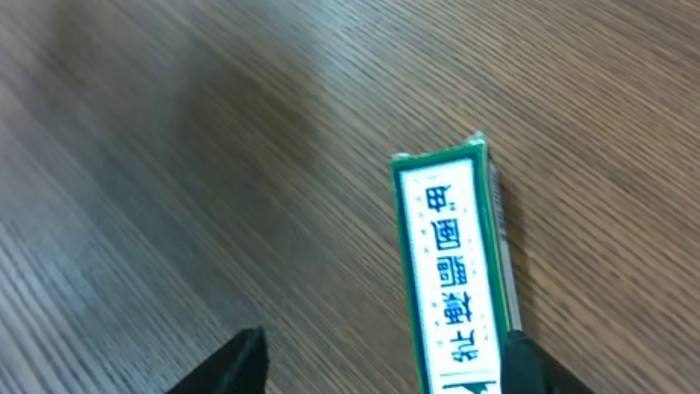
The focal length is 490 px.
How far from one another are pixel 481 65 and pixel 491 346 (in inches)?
4.18

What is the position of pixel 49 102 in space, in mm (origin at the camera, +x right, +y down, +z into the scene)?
(-143, -45, 240)

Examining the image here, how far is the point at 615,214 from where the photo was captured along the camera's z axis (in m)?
0.164

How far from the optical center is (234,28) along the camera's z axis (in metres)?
0.223

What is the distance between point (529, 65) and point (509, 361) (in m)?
0.131

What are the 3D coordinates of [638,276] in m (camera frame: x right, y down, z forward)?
(0.096, 0.026, 0.157)

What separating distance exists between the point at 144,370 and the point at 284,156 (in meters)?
0.098

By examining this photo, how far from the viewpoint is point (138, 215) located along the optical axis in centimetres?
21.3

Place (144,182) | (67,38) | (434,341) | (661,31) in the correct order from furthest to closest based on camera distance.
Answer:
(67,38), (144,182), (661,31), (434,341)

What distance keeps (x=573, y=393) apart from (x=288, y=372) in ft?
0.430

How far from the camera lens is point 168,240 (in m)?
0.207

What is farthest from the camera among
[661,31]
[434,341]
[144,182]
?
[144,182]

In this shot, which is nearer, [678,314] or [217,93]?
[678,314]

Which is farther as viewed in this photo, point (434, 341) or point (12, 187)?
point (12, 187)

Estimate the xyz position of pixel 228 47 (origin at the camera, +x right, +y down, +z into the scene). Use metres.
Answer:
(-0.054, -0.067, 0.221)

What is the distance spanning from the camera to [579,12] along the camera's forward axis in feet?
0.600

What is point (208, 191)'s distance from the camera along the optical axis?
20.7 centimetres

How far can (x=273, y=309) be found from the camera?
188 millimetres

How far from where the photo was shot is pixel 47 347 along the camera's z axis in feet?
0.690

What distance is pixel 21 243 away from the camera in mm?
226

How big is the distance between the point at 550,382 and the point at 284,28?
187mm

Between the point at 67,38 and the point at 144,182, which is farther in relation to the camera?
the point at 67,38
